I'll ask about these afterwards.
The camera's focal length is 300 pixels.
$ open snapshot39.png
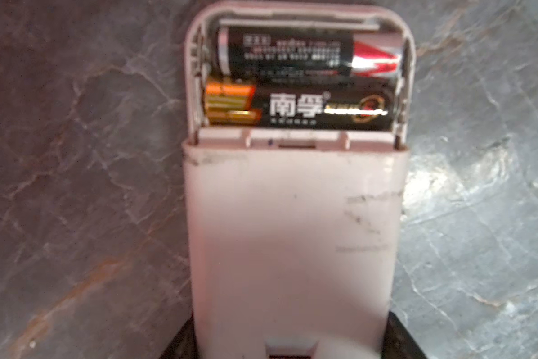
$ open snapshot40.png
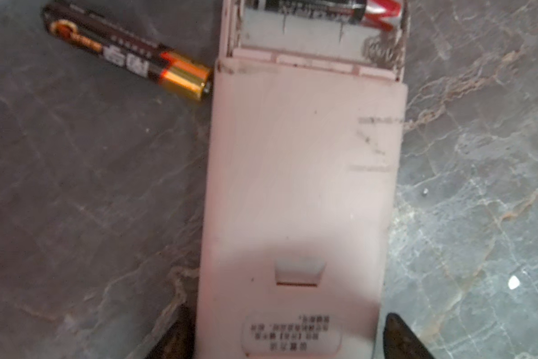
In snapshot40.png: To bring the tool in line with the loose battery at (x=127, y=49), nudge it left.
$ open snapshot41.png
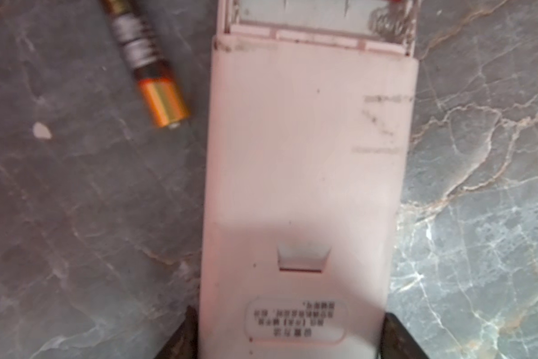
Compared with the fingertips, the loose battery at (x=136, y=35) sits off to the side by 4 centimetres left.
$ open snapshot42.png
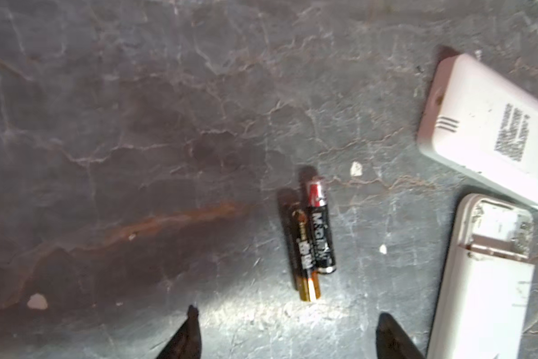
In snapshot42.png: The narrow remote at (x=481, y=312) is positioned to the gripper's right.
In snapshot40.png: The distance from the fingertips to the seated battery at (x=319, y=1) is 9 centimetres.
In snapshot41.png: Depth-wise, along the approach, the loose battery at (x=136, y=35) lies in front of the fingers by 3 centimetres.
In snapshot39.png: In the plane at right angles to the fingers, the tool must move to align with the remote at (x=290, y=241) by 0 centimetres right and 4 centimetres up.
